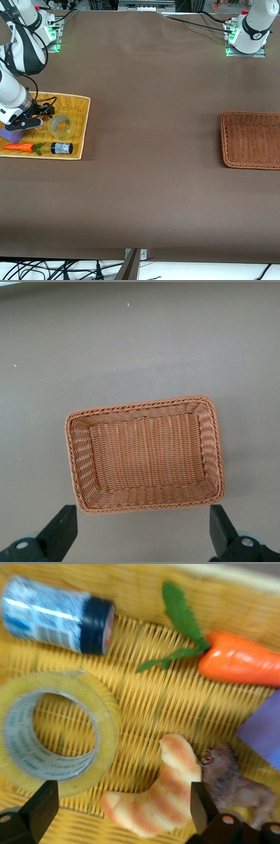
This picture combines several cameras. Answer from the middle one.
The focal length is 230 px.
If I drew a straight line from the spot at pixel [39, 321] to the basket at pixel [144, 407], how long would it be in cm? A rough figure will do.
35 centimetres
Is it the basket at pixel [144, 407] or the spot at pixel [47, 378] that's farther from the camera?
the spot at pixel [47, 378]
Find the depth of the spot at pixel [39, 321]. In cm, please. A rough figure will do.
58 centimetres
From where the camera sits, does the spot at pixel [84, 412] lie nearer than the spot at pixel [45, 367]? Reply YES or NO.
YES
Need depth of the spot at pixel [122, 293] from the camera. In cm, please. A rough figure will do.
54 centimetres
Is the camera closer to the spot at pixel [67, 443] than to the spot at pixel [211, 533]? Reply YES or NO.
NO
